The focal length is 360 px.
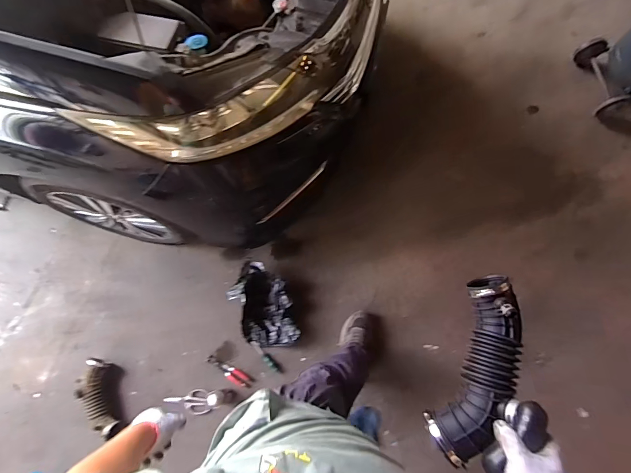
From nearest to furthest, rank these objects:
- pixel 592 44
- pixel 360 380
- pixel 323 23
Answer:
pixel 323 23 < pixel 360 380 < pixel 592 44

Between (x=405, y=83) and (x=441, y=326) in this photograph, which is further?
(x=405, y=83)

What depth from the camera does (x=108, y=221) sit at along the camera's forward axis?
4.714ft

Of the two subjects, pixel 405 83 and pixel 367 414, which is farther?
pixel 405 83

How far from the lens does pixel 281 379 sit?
1487mm

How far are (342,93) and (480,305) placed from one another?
3.229 ft

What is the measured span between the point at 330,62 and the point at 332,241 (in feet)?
2.379

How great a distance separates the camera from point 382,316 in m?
1.580

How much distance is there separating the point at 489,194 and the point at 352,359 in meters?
1.004

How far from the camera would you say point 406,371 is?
1.535 metres

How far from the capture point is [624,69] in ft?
5.548

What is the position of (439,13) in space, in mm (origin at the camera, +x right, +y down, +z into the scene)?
(742, -1345, 2189)

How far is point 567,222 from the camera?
6.394 feet

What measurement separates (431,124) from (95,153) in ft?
5.935

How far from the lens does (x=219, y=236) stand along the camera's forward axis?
4.696 feet

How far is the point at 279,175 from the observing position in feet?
4.852

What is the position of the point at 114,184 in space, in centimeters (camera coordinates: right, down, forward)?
(-66.3, -17.2, 115.3)

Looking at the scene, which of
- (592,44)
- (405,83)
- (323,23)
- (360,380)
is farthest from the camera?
(405,83)

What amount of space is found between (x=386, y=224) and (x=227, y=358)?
35.99 inches

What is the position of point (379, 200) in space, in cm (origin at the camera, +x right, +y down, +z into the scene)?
(29.3, -16.6, 165.5)

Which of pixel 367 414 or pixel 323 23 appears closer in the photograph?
pixel 323 23

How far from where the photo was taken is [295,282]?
1.573 m

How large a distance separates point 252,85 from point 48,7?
533 mm
